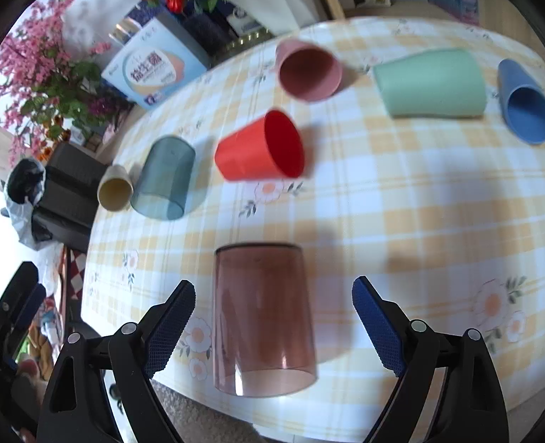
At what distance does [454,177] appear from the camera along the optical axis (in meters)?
0.134

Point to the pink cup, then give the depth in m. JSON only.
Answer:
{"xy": [309, 73], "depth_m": 0.225}

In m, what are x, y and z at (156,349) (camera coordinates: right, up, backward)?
(-0.045, -0.049, -0.065)

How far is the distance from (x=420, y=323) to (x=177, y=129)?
0.427 metres

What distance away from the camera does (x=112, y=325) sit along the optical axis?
0.879 ft

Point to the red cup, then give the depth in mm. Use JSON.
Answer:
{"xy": [263, 148], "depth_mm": 157}

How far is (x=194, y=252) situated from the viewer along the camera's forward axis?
0.226 meters

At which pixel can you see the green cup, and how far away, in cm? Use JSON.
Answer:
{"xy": [433, 84], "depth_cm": 11.8}

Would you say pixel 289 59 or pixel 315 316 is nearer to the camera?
pixel 315 316

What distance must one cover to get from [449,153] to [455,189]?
0.037m

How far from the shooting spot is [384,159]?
0.168 metres

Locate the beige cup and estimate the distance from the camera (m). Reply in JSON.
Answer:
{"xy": [116, 190], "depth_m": 0.342}

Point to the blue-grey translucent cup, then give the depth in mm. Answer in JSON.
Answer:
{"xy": [163, 180], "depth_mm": 215}

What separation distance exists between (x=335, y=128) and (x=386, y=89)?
69mm

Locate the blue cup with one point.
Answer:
(525,102)

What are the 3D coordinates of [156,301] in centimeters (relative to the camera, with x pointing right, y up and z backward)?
(-14.4, -9.9, -23.1)

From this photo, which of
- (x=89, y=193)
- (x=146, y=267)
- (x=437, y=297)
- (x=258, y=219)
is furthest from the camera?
(x=89, y=193)

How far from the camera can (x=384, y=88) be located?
0.471ft

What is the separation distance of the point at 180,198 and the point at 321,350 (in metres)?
0.205

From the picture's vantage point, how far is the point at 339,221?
0.556ft

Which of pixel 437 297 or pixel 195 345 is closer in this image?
pixel 437 297

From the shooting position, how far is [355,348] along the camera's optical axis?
0.429ft

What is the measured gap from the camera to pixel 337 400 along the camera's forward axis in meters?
0.119
